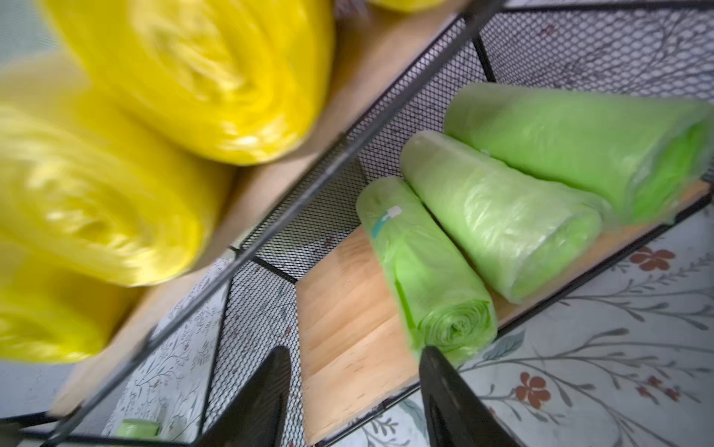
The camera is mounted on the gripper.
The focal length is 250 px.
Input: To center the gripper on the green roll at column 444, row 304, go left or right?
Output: right
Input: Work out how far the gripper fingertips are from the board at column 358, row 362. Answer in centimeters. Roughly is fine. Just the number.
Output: 12
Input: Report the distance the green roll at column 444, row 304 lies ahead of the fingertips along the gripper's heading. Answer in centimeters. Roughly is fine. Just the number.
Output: 3
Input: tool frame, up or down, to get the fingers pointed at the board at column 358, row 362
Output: down
